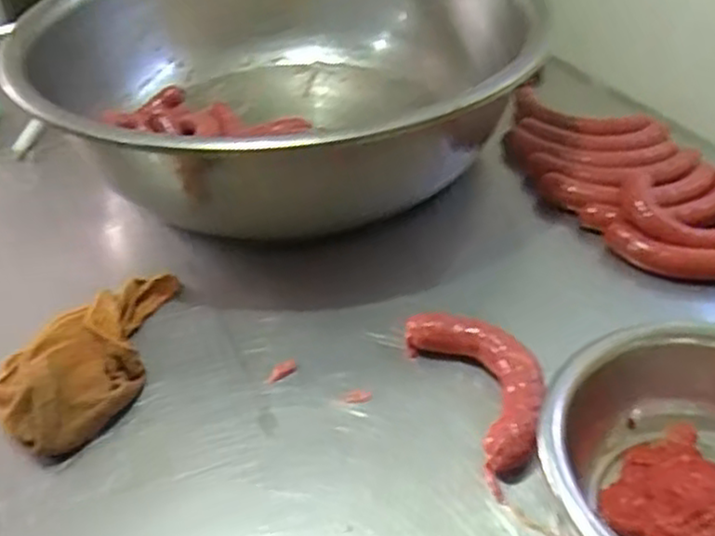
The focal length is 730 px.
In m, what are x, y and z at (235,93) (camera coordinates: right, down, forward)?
(-0.227, -0.325, 1.350)

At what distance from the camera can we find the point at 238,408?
2.580 feet

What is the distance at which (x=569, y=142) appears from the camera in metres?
1.061

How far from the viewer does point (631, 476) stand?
66.6 cm

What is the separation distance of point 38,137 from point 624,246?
723 mm

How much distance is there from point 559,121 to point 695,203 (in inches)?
9.84

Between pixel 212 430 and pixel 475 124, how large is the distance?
1.633 feet

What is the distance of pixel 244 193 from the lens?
92.3cm

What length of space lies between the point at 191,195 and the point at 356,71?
552 mm

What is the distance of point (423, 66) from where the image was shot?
1.302m

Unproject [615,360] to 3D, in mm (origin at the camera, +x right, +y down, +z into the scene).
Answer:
(234, 84, 661)

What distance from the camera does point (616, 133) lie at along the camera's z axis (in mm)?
1077

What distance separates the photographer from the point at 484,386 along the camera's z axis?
0.755 meters

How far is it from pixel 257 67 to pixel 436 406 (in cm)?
80.3

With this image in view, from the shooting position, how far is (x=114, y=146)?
816 millimetres

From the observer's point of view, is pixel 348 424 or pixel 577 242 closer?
pixel 348 424

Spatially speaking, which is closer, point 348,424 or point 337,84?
point 348,424

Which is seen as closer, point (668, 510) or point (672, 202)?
point (668, 510)

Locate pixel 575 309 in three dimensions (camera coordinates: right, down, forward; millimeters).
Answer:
(289, 55, 964)

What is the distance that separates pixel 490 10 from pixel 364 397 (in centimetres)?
66.6

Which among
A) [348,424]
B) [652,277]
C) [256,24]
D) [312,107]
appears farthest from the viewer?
[312,107]

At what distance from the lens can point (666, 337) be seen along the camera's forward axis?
0.659m

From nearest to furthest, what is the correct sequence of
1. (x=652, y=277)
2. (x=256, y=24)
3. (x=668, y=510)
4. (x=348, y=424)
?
(x=668, y=510), (x=348, y=424), (x=652, y=277), (x=256, y=24)
